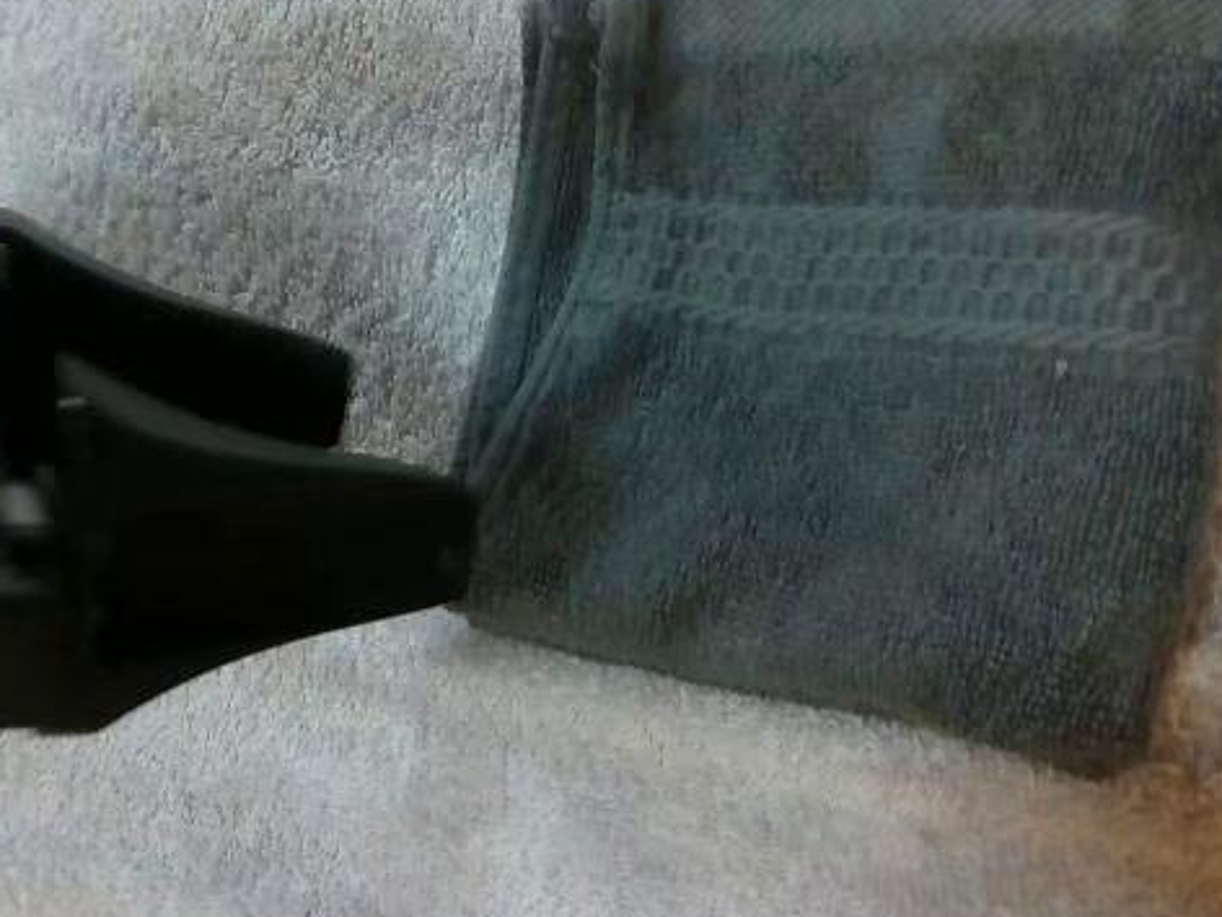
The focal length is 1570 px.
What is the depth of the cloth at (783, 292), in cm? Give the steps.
Real span: about 15.1 cm
Edge pixels: (510, 240), (1220, 376)
Apparent span = sqrt((1220 - 510)^2 + (376 - 240)^2) = 723 px
Distance = focal length * real span / apparent span = 1570 * 15.1 / 723 = 32.8 cm
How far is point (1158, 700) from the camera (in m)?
0.296
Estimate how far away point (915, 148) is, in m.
0.318
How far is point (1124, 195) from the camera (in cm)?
30.1
